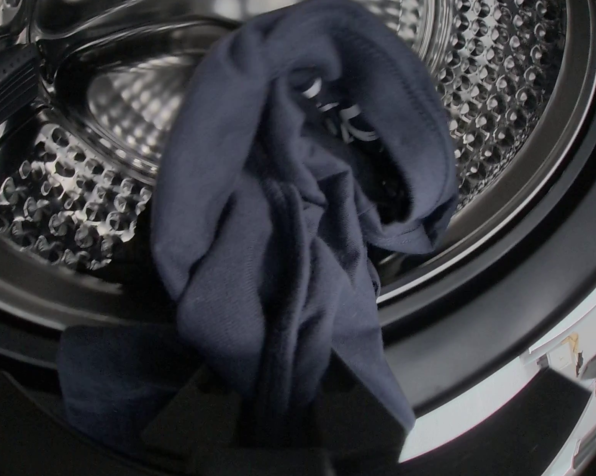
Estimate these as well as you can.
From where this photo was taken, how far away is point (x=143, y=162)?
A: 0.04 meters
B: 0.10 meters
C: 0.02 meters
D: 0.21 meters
D: 0.21 meters
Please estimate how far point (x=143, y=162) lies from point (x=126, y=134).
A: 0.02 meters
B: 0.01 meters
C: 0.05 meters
C: 0.05 meters
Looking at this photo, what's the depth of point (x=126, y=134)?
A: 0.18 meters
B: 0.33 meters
A: 0.18 meters
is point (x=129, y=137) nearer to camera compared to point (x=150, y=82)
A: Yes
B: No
B: No
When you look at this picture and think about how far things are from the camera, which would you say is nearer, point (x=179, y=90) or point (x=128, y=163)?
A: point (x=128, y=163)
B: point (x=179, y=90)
B: point (x=179, y=90)
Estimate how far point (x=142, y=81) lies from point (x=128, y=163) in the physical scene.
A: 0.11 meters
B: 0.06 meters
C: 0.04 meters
A: 0.11 meters
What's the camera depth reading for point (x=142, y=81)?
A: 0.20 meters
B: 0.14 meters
B: 0.14 meters
